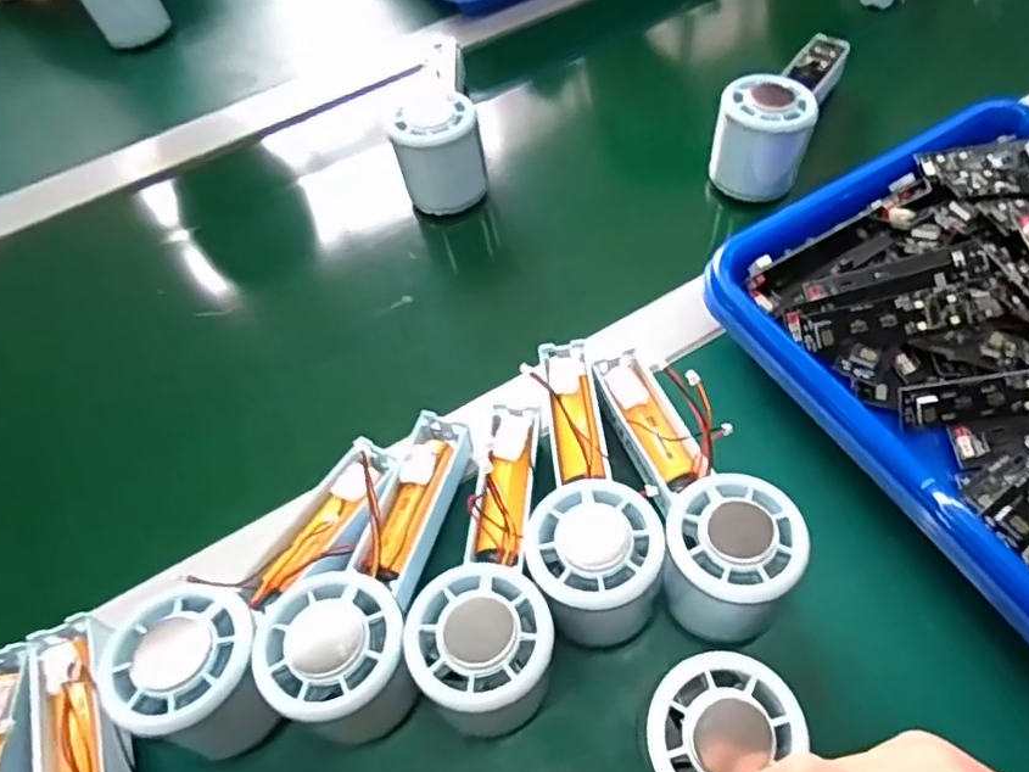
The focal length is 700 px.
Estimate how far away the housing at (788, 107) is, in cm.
47.3
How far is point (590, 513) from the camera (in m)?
0.31
